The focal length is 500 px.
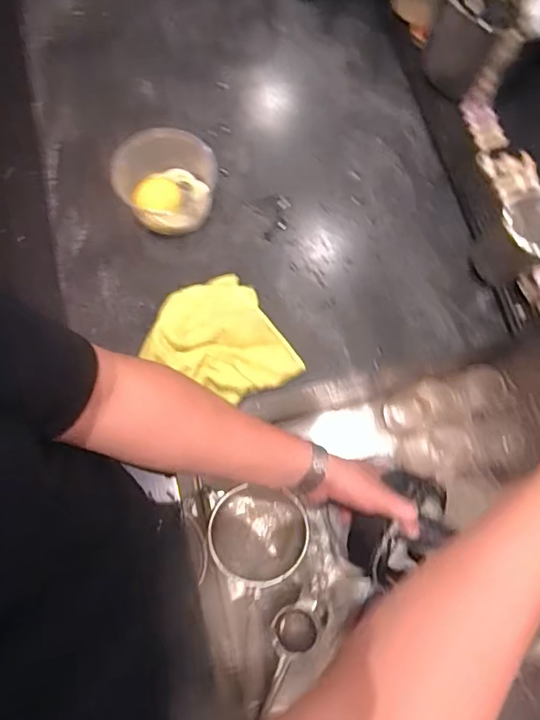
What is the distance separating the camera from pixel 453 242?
63.0 centimetres

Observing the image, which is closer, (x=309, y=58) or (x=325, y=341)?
(x=325, y=341)

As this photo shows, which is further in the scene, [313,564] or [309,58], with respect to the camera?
[313,564]

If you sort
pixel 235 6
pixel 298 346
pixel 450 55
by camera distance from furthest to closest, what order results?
pixel 235 6
pixel 450 55
pixel 298 346

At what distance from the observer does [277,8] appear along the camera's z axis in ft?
2.49

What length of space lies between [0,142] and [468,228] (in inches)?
64.75

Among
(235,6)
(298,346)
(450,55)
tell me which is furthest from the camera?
(235,6)

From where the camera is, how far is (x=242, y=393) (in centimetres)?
56.0

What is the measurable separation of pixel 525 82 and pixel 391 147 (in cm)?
20.3

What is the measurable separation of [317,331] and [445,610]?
343mm

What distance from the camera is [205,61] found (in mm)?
703

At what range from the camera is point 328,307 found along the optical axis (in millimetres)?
607

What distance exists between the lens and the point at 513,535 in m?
0.35

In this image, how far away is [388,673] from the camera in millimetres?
308

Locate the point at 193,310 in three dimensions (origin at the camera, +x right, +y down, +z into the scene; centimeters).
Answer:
(-8.7, -5.6, 57.3)

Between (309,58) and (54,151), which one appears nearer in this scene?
(54,151)

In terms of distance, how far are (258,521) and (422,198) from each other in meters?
0.55

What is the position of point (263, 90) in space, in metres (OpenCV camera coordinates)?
(-0.009, -0.386, 0.716)

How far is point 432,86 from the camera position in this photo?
714 millimetres

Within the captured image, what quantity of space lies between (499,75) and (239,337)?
0.50m

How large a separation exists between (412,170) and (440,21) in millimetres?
195

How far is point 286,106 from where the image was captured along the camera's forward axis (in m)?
0.71

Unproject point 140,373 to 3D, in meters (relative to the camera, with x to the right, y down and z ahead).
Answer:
(-0.112, 0.012, 0.433)
